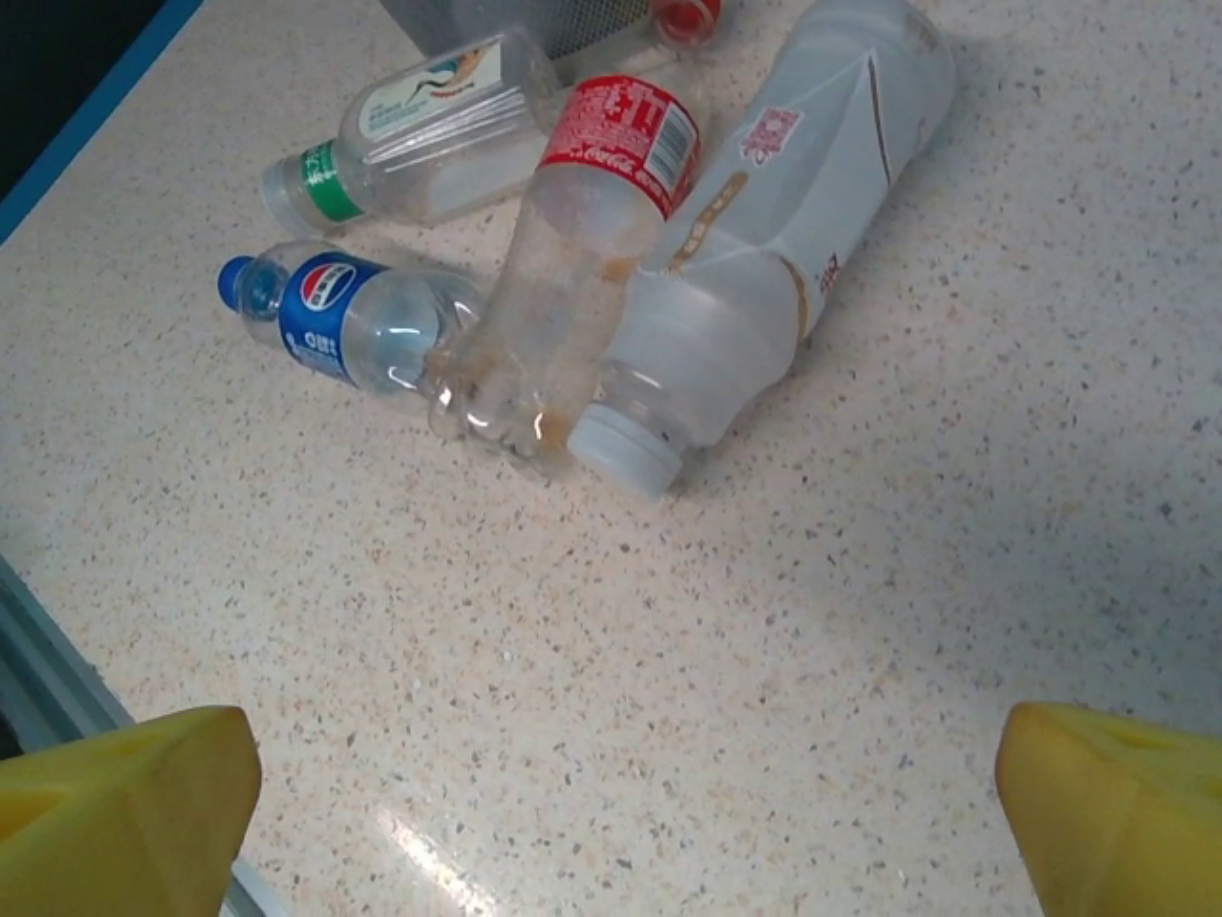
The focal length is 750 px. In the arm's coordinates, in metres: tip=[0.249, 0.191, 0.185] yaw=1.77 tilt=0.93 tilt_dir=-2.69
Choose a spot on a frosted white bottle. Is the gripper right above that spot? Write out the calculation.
Frosted white bottle: pixel (728, 295)
Where the gripper would land: (793, 781)
Offset right in the picture ≈ 0.002 m
Offset up in the picture ≈ 0.146 m
Picture right, in the arm's axes = (cos(yaw), sin(yaw)) = (cos(1.77), sin(1.77)) = (-0.198, 0.980)
Picture up, in the arm's axes = (-sin(yaw), cos(yaw)) = (-0.980, -0.198)
Move = offset right · picture right + offset up · picture up = 0.002 · (-0.198, 0.980) + 0.146 · (-0.980, -0.198) = (-0.143, -0.027) m
Goal = tip + move = (0.249, 0.191) + (-0.143, -0.027) = (0.106, 0.164) m
Distance to move = √((-0.143)² + (-0.027)²) = 0.146 m
Lined up (within 0.02 m)? 0.146 ≥ 0.02, so no
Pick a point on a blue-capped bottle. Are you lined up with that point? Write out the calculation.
Blue-capped bottle: pixel (375, 325)
Where the gripper would land: (793, 781)
Offset right in the picture ≈ -0.142 m
Offset up in the picture ≈ 0.171 m
Picture right, in the arm's axes = (cos(yaw), sin(yaw)) = (cos(1.77), sin(1.77)) = (-0.198, 0.980)
Picture up, in the arm's axes = (-sin(yaw), cos(yaw)) = (-0.980, -0.198)
Move = offset right · picture right + offset up · picture up = -0.142 · (-0.198, 0.980) + 0.171 · (-0.980, -0.198) = (-0.139, -0.173) m
Goal = tip + move = (0.249, 0.191) + (-0.139, -0.173) = (0.110, 0.018) m
Distance to move = √((-0.139)² + (-0.173)²) = 0.222 m
Lined up (within 0.02 m)? 0.222 ≥ 0.02, so no
